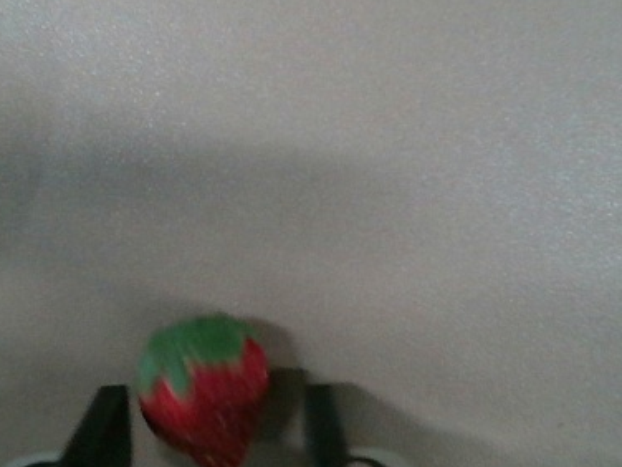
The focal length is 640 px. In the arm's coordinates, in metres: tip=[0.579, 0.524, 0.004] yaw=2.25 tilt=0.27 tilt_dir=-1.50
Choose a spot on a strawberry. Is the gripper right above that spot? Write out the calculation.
Strawberry: pixel (204, 393)
Where the gripper would land: (215, 416)
Offset right in the picture: about 0.004 m
Offset up in the picture: about 0.012 m
Picture right, in the arm's axes = (cos(yaw), sin(yaw)) = (cos(2.25), sin(2.25)) = (-0.628, 0.778)
Picture up, in the arm's axes = (-sin(yaw), cos(yaw)) = (-0.778, -0.628)
Move = offset right * picture right + offset up * picture up = 0.004 * (-0.628, 0.778) + 0.012 * (-0.778, -0.628) = (-0.012, -0.004) m
Target = tip + move = (0.579, 0.524) + (-0.012, -0.004) = (0.567, 0.520) m
Distance to move = sqrt((-0.012)^2 + (-0.004)^2) = 0.013 m
Lined up (within 0.02 m)? 0.013 < 0.02, so yes
